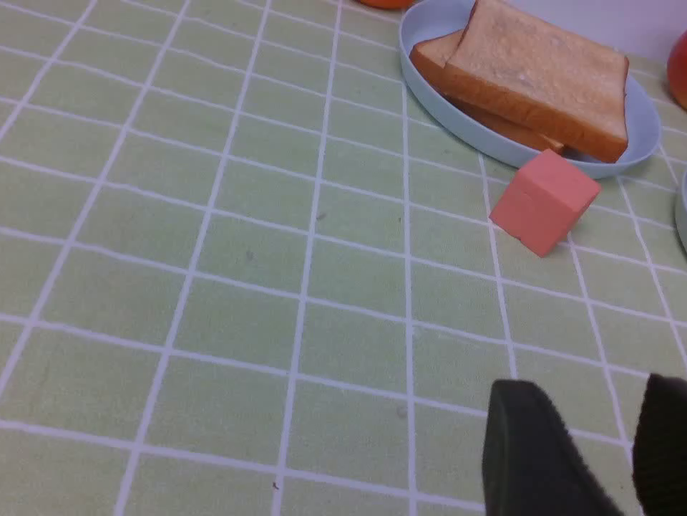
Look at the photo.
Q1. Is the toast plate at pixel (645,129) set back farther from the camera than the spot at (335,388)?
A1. yes

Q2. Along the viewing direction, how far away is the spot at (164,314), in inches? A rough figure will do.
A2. about 10 in

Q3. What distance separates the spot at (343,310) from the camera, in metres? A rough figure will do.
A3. about 0.29 m

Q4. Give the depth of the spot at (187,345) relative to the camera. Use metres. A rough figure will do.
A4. about 0.25 m

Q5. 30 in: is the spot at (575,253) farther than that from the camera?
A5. no

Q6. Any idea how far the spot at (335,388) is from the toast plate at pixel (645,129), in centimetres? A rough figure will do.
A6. about 32 cm

